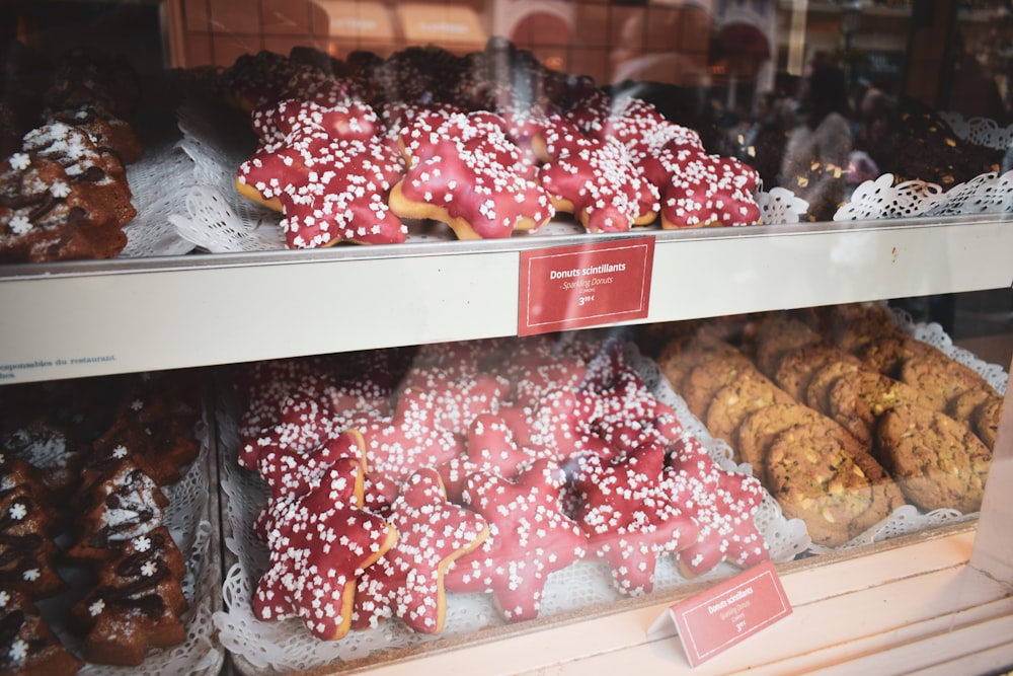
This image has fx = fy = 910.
Seen from the camera, the brown baked cookie seen at (828,484) lies at a depth of 25.4 inches.
The distance from the camera to the star-shaped donut seen at (320,552) is 21.0 inches.
The stack of star donuts seen at (466,149) has a depth from the camera of 21.0 inches.
